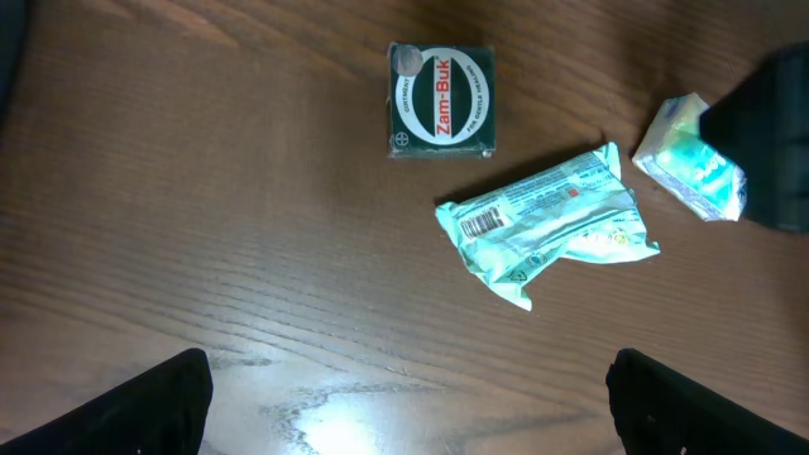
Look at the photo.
(1) can you tell me if the green Zam-Buk box at pixel x=443, y=75 is down or up from the green packet at pixel x=560, y=215 in the picture?
Solution: up
(2) To bring the green Zam-Buk box at pixel x=443, y=75 over to the barcode at pixel x=487, y=221, does the robot need to move it down or up in the image?
Solution: down
(3) Is the width of the green Zam-Buk box at pixel x=443, y=75 over 9 centimeters? (yes/no)
Solution: no
(4) which direction does the green packet at pixel x=560, y=215 have to move sideways to be centered in the pic?
Solution: left
